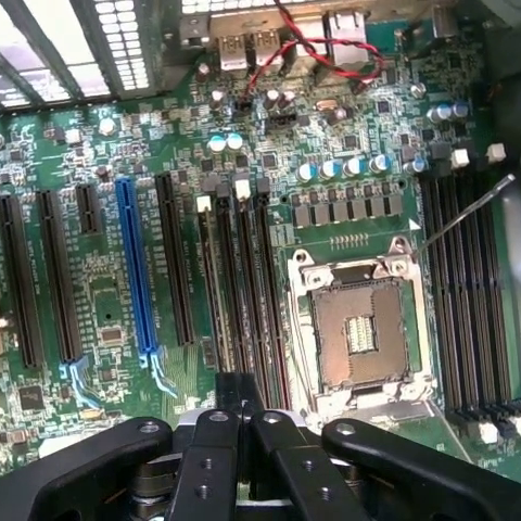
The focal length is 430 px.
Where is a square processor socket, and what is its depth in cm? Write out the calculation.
Position in the image: (360, 337)
Edge pixels: (355, 284), (368, 386)
Size in the image = sqrt((368 - 355)**2 + (386 - 284)**2) = 103 px
Real size ~ 5.7 cm
Depth = focal length * real size / size in the image = 430 * 5.7 / 103 = 23.8 cm
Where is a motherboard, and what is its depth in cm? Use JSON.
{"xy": [114, 254], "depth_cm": 22.9}
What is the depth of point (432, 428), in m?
0.240
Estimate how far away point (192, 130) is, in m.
0.228
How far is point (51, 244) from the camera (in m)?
0.218
